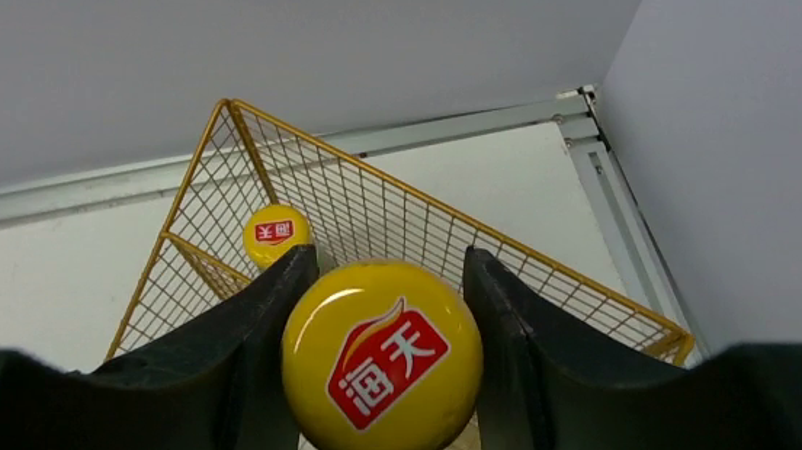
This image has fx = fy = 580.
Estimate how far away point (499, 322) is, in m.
0.10
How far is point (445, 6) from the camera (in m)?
0.46
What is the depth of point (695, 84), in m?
0.45
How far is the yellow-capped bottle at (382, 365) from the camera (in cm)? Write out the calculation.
True span: about 3.4 cm
Edges: (282, 365), (481, 365)
Span in pixels = 481 - 282 = 199 px
Distance = focal length * true span / span in pixels = 580 * 3.4 / 199 = 9.9 cm
